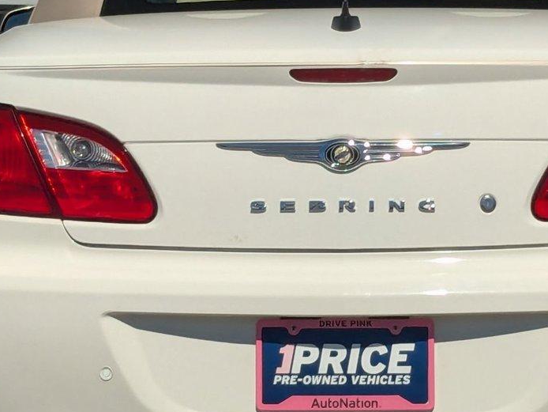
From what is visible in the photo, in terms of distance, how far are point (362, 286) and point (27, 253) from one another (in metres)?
0.65

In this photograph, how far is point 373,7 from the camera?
4.22 m

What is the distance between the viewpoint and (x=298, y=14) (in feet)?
13.2

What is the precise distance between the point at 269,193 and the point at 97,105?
0.37 m

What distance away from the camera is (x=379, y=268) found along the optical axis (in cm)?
342

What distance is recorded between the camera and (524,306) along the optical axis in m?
3.38

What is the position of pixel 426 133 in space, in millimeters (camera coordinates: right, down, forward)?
(279, -133, 3435)

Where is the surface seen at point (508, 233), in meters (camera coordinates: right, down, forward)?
(0.43, 0.05, 3.44)

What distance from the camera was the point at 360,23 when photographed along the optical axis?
376cm

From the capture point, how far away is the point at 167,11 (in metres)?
4.42

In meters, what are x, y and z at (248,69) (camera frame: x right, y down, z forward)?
(-0.05, -0.25, 3.53)

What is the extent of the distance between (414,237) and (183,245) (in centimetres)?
43

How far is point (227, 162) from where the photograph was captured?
11.4 ft

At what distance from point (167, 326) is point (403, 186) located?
1.64 ft

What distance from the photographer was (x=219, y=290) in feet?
11.2

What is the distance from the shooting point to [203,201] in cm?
348

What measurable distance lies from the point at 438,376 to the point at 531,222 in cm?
33

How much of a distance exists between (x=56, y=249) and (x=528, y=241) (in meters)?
0.88
